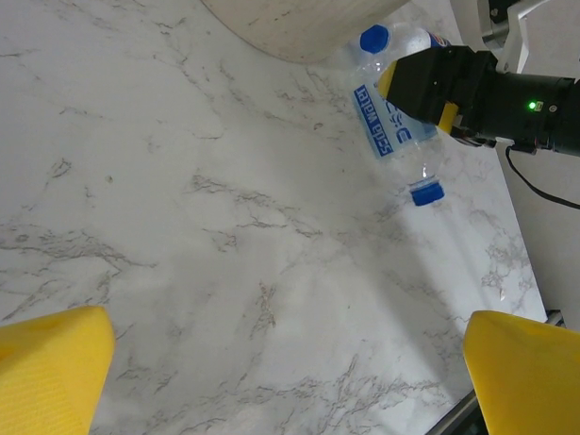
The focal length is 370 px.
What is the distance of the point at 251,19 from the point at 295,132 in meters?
0.10

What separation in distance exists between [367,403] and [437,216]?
241 mm

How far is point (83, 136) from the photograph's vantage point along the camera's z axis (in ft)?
0.73

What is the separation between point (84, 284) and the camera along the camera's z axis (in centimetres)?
20.5

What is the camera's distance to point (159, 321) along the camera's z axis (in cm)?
22.6

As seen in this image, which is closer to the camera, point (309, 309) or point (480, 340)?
point (480, 340)

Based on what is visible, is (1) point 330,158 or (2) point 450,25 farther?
(2) point 450,25

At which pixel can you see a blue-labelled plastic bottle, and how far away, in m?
(382, 131), 0.385 m

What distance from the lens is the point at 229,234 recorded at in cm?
27.0

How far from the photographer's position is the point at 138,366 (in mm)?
213

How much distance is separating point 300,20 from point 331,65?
10.9cm

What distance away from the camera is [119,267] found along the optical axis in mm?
219

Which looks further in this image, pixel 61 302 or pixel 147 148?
pixel 147 148

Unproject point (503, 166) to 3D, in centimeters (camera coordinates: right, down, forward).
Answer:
(38.2, -9.1, 66.1)

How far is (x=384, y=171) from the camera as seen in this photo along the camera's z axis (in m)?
0.41

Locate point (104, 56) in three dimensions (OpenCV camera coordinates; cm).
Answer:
(-12.4, -10.8, 24.1)

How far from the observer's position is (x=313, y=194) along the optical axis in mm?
332

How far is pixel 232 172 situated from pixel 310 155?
3.47 inches
